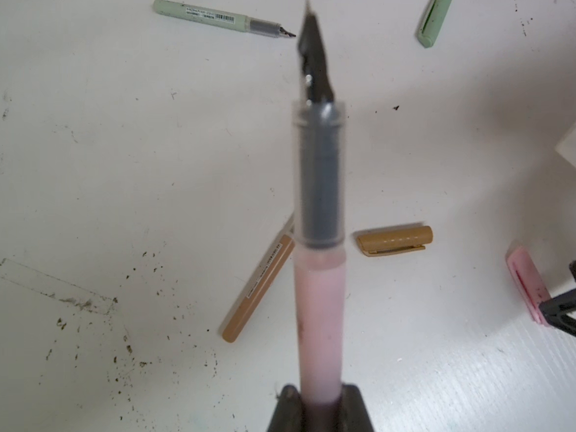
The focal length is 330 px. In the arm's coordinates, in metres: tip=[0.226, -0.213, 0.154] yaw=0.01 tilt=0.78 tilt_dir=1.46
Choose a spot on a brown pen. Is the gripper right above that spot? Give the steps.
Brown pen: at (259, 291)
Going straight down, the gripper lands at: (321, 402)
Gap right in the picture ~ -0.028 m
Gap up in the picture ~ 0.042 m
Picture right, in the arm's axes = (cos(yaw), sin(yaw)) = (cos(0.01), sin(0.01)) = (1.000, 0.010)
Picture up, in the arm's axes = (-sin(yaw), cos(yaw)) = (-0.010, 1.000)
Move = gap right * picture right + gap up * picture up = -0.028 * (1.000, 0.010) + 0.042 * (-0.010, 1.000) = (-0.028, 0.042) m
Target = tip + move = (0.226, -0.213) + (-0.028, 0.042) = (0.198, -0.171) m
Length of the move = sqrt((-0.028)**2 + 0.042**2) = 0.050 m
Lined up (within 0.02 m)? 0.050 >= 0.02, so no
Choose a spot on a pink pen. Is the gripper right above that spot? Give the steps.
Pink pen: at (318, 310)
Going straight down, the gripper lands at: (321, 402)
Gap right in the picture ~ -0.004 m
Gap up in the picture ~ 0.023 m
Picture right, in the arm's axes = (cos(yaw), sin(yaw)) = (cos(0.01), sin(0.01)) = (1.000, 0.010)
Picture up, in the arm's axes = (-sin(yaw), cos(yaw)) = (-0.010, 1.000)
Move = gap right * picture right + gap up * picture up = -0.004 * (1.000, 0.010) + 0.023 * (-0.010, 1.000) = (-0.004, 0.023) m
Target = tip + move = (0.226, -0.213) + (-0.004, 0.023) = (0.222, -0.190) m
Length of the move = sqrt((-0.004)**2 + 0.023**2) = 0.023 m
Lined up (within 0.02 m)? 0.023 >= 0.02, so no
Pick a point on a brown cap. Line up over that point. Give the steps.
Brown cap: at (394, 241)
Going straight down, the gripper lands at: (321, 402)
Gap right in the picture ~ 0.071 m
Gap up in the picture ~ 0.076 m
Picture right, in the arm's axes = (cos(yaw), sin(yaw)) = (cos(0.01), sin(0.01)) = (1.000, 0.010)
Picture up, in the arm's axes = (-sin(yaw), cos(yaw)) = (-0.010, 1.000)
Move = gap right * picture right + gap up * picture up = 0.071 * (1.000, 0.010) + 0.076 * (-0.010, 1.000) = (0.070, 0.077) m
Target = tip + move = (0.226, -0.213) + (0.070, 0.077) = (0.296, -0.136) m
Length of the move = sqrt(0.070**2 + 0.077**2) = 0.104 m
Lined up already (within 0.02 m)? 0.104 >= 0.02, so no
